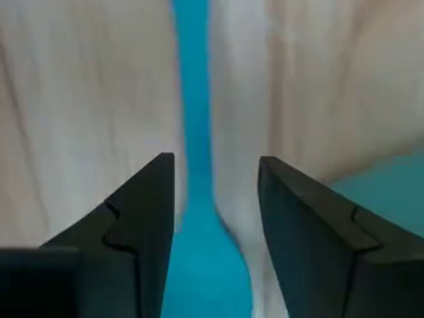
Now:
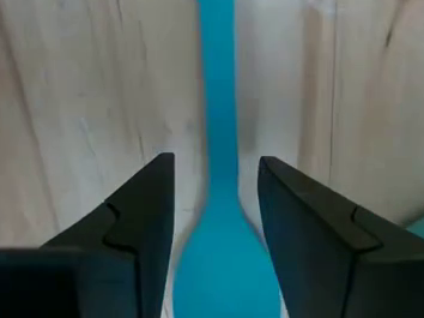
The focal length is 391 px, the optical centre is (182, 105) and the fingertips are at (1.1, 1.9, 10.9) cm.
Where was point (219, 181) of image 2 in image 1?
[196, 186]
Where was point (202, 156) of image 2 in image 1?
[181, 163]
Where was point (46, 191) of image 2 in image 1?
[38, 198]
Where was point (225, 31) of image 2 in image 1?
[201, 54]
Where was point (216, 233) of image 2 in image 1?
[193, 235]
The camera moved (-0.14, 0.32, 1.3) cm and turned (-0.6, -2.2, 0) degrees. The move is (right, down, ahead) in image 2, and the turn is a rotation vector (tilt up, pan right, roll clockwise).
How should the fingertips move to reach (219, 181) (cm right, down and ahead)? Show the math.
Same point in image 1: (196, 186)
Lens distortion: small
With the camera's turn undone = (196, 186) rotated by (0.6, 2.2, 0) degrees = (211, 182)
Shift in x = 211 - 219 = -8 px, too small to triangulate
Depth ~ 12.1 cm
Right of the camera = (x - centre x) * depth / focal length = (219 - 182) * 12.1 / 391 = 1.1 cm
Down from the camera = (y - centre y) * depth / focal length = (181 - 105) * 12.1 / 391 = 2.4 cm
Offset = (right, down, depth) - fingertips = (1.1, 2.4, 12.1) - (1.1, 1.9, 10.9) = (0.0, 0.5, 1.2) cm
Between the fingers? maybe
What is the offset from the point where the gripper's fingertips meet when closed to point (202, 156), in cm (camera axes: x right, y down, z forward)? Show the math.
Same point in image 1: (181, 163)
Lens distortion: small
With the camera's turn undone = (181, 163) rotated by (0.6, 2.2, 0) degrees = (196, 159)
Shift in x = 196 - 202 = -6 px, too small to triangulate
Depth ~ 11.8 cm
Right of the camera = (x - centre x) * depth / focal length = (202 - 182) * 11.8 / 391 = 0.6 cm
Down from the camera = (y - centre y) * depth / focal length = (156 - 105) * 11.8 / 391 = 1.5 cm
Offset = (right, down, depth) - fingertips = (0.6, 1.5, 11.8) - (1.1, 1.9, 10.9) = (-0.5, -0.4, 0.9) cm
Between the fingers? maybe
